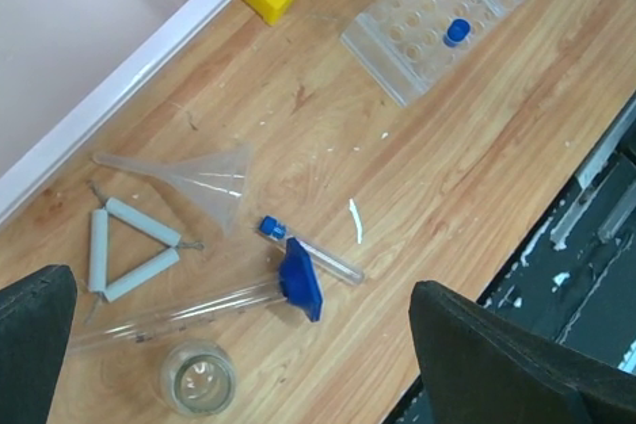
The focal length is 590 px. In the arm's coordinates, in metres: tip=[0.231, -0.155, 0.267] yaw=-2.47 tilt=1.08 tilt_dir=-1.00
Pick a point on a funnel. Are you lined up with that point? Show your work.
Funnel: at (209, 178)
Going straight down, the gripper lands at: (174, 312)
Error right in the picture ≈ 0.021 m
Error up in the picture ≈ 0.094 m
Picture right, in the arm's axes = (cos(yaw), sin(yaw)) = (cos(-2.47), sin(-2.47)) = (-0.783, -0.622)
Picture up, in the arm's axes = (-sin(yaw), cos(yaw)) = (0.622, -0.783)
Move = error right × picture right + error up × picture up = 0.021 × (-0.783, -0.622) + 0.094 × (0.622, -0.783) = (0.042, -0.087) m
New position = tip + move = (0.231, -0.155) + (0.042, -0.087) = (0.273, -0.242) m
Distance to move = √(0.042² + (-0.087)²) = 0.097 m
Lined up (within 0.02 m)? 0.097 ≥ 0.02, so no
